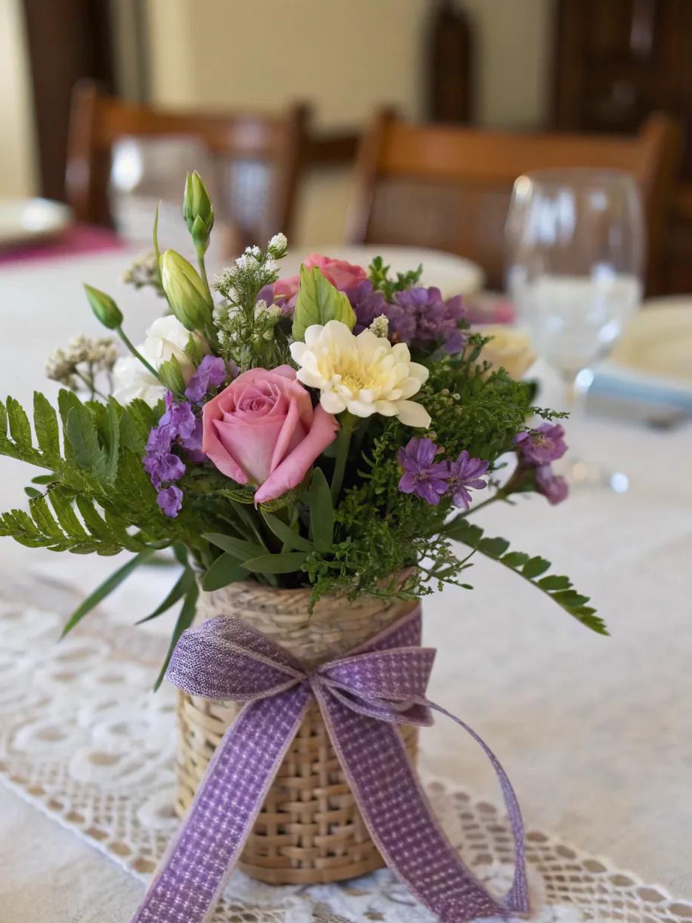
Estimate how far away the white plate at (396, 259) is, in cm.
128.4
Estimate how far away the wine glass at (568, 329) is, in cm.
95.6
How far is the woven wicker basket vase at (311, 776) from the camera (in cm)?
53.8
